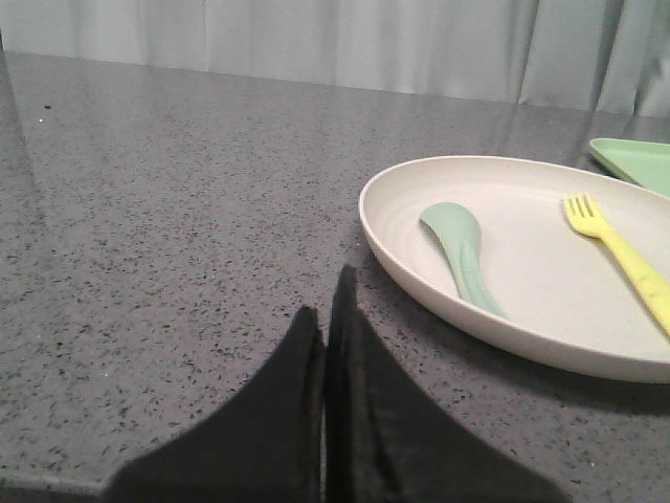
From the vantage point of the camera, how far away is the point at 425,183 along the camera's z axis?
1.190 feet

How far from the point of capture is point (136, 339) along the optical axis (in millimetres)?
220

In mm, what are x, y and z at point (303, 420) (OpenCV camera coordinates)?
(-5, 27, 73)

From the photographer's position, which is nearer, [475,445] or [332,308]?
[475,445]

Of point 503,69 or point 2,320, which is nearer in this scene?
point 2,320

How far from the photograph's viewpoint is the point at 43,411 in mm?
183

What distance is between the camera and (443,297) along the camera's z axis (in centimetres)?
21.9

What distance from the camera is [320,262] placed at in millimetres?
290

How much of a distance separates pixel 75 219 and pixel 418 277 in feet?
0.69

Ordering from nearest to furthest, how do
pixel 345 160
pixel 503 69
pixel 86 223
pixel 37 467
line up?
pixel 37 467
pixel 86 223
pixel 345 160
pixel 503 69

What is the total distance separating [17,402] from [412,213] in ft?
0.78

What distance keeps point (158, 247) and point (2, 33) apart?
2.040ft

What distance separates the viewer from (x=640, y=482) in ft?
0.58

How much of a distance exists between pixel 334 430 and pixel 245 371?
115 mm

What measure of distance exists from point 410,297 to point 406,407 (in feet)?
0.63

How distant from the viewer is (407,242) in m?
0.31

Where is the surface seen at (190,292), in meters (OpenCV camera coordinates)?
(-0.072, 0.032, 0.252)

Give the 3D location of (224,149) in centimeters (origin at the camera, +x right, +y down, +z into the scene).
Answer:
(-9.6, -6.8, 44.5)

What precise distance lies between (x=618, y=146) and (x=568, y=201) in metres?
0.21

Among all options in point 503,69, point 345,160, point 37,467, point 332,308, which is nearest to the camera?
point 332,308

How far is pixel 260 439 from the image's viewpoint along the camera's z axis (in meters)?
0.07

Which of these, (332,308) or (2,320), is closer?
(332,308)

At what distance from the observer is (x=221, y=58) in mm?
715
